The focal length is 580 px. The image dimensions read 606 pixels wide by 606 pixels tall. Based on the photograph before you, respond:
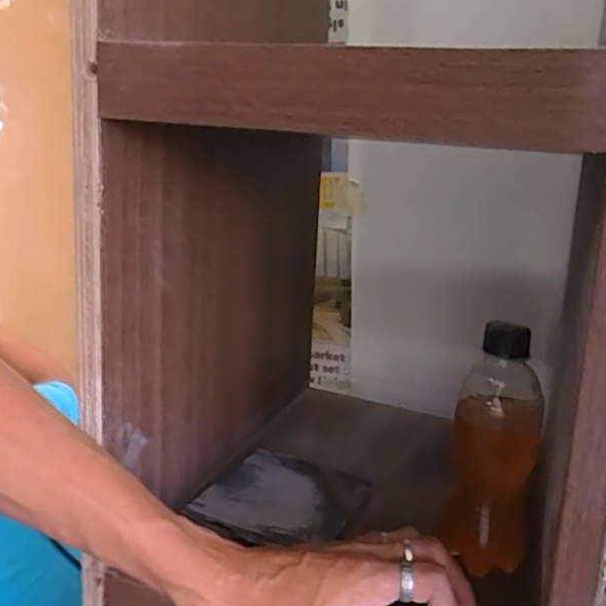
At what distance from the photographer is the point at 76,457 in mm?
343

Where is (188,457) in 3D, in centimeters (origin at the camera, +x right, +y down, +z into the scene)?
(-8.7, 11.7, 46.4)

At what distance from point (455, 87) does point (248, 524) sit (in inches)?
13.24

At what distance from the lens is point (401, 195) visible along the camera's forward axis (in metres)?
0.649

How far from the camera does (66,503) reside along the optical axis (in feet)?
1.097

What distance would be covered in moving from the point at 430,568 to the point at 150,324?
23.0 centimetres

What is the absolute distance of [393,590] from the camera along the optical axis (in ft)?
1.113

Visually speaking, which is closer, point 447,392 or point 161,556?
point 161,556

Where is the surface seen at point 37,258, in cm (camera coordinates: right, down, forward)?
(-61.1, -10.8, 137.7)

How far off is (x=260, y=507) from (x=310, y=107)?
31.3 cm

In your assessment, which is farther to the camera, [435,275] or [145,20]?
[435,275]

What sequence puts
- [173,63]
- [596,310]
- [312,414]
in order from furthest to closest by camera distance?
[312,414] → [173,63] → [596,310]

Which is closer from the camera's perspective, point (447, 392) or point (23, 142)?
point (447, 392)

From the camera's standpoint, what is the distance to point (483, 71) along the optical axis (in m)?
0.234

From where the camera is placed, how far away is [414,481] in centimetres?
50.7

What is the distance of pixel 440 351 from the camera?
0.688 m

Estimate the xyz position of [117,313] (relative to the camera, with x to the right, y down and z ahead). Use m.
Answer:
(-0.114, 0.006, 0.368)

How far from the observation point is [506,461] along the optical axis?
1.342 ft

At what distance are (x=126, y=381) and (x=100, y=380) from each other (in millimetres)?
24

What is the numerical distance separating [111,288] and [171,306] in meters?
0.061

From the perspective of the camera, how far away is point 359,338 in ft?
2.384

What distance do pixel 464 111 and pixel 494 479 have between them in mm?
279

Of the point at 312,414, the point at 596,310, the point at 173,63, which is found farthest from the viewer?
the point at 312,414
